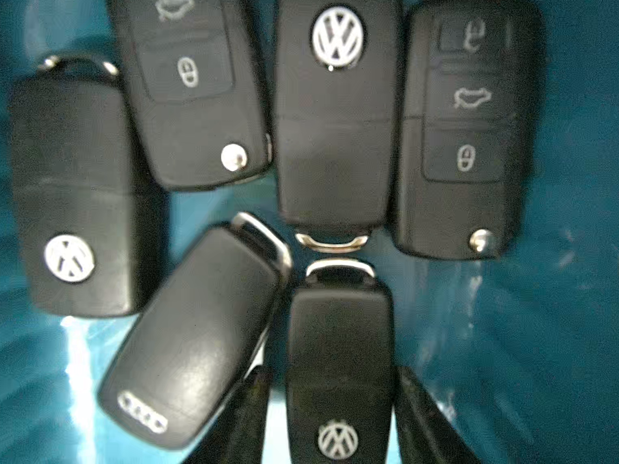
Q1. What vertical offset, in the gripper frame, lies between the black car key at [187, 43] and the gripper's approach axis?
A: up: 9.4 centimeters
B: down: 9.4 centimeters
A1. A: up: 9.4 centimeters

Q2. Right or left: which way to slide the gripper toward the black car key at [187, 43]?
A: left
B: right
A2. A: left

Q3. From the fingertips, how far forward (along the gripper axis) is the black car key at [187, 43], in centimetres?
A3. 1.0 centimeters

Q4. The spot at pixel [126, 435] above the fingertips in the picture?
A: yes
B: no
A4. B: no

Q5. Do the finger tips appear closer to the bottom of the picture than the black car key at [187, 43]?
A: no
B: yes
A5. B: yes

